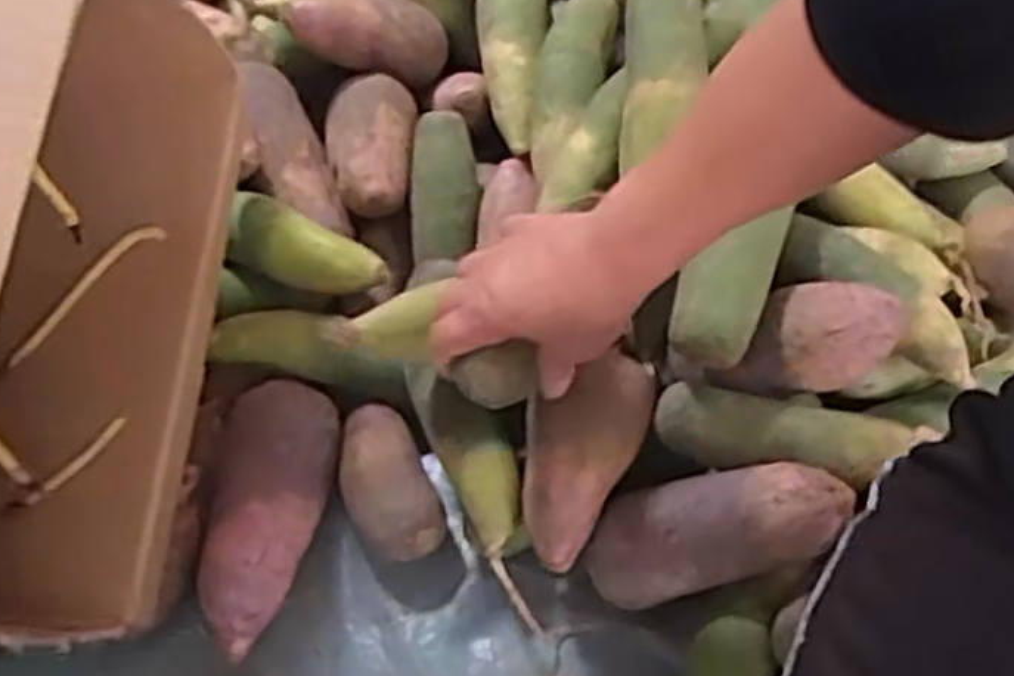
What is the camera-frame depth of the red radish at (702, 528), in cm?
65.2
